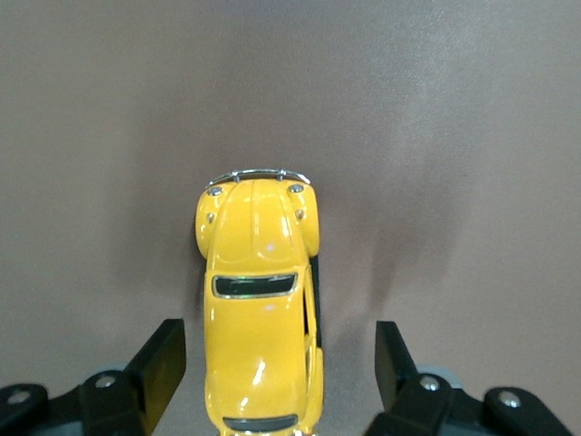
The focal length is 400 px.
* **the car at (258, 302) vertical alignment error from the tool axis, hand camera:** up by 2.4 cm
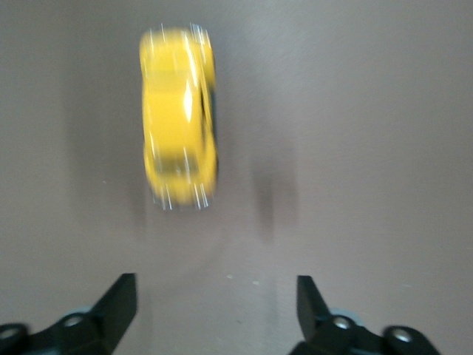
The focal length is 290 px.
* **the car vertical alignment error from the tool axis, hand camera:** up by 8.7 cm
